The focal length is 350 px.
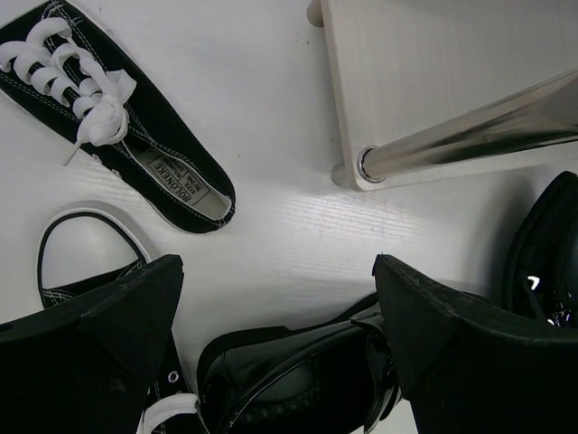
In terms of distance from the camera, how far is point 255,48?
0.33 m

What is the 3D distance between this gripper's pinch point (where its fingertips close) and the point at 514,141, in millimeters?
119

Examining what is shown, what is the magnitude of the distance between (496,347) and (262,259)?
27.8 centimetres

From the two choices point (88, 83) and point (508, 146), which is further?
point (88, 83)

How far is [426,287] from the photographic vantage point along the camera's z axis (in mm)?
101

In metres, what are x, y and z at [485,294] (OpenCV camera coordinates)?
(0.222, 0.083, 0.401)

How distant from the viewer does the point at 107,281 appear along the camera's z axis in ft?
0.85

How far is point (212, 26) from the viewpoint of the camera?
31.6cm

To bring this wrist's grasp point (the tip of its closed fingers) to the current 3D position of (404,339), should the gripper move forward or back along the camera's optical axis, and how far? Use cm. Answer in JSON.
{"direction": "back", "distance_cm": 3.8}

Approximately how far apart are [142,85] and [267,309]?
21.8 cm

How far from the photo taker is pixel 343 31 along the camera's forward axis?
0.28 meters

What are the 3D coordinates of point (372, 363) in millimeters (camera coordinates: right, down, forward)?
(60, 105, 262)

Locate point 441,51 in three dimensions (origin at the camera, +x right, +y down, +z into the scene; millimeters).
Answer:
(132, -150, 309)

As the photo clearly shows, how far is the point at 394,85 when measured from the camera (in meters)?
0.29

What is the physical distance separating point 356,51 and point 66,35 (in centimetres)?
21.5

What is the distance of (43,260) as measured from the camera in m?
0.27

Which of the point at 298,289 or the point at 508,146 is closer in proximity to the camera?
the point at 508,146

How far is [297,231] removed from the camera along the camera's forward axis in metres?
0.34

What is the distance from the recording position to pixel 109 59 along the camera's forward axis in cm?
26.0

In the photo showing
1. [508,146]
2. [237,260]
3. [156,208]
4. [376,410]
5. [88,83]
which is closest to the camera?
[508,146]

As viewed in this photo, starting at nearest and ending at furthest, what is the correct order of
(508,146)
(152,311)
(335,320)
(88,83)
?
(152,311)
(508,146)
(88,83)
(335,320)

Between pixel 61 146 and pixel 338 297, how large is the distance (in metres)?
0.28

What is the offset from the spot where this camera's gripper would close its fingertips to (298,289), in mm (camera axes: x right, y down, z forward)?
(12, 49, 192)

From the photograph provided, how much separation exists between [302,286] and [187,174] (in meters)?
0.15

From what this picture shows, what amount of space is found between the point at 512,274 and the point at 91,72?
16.55 inches

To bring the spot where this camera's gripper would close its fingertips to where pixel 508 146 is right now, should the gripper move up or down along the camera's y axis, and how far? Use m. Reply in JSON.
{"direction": "up", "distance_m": 0.052}

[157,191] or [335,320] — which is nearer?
[157,191]
